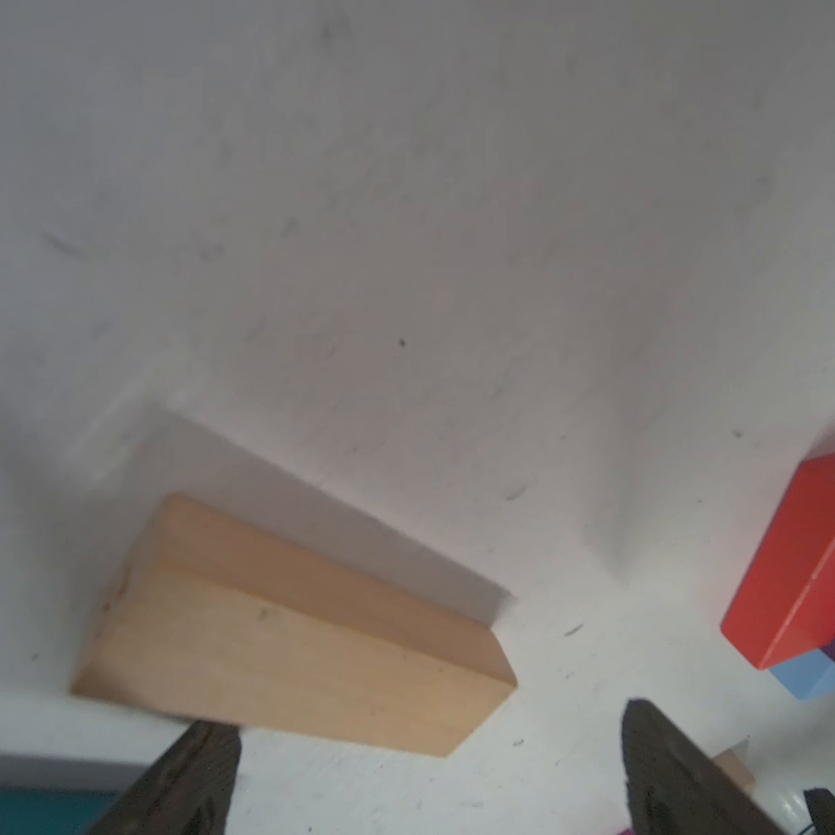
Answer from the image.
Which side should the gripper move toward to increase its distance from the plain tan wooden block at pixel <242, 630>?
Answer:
right
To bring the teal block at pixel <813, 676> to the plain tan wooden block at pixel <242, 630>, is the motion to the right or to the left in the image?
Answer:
left
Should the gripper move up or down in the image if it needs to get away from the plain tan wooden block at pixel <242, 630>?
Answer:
down
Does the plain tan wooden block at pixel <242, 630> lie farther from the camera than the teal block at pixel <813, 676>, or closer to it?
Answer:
closer
